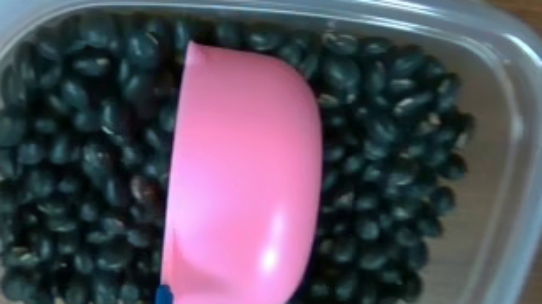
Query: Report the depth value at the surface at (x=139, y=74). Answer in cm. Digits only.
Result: 14.3
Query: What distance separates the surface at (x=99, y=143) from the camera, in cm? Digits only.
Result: 14.5
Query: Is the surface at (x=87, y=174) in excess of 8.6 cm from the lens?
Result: yes
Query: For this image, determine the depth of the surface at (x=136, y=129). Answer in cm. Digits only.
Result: 14.7
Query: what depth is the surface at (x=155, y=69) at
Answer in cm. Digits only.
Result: 14.4
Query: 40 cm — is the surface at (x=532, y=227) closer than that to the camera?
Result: yes
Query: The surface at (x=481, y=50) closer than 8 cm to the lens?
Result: no
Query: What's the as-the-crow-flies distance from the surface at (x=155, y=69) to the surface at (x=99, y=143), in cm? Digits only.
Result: 2.4
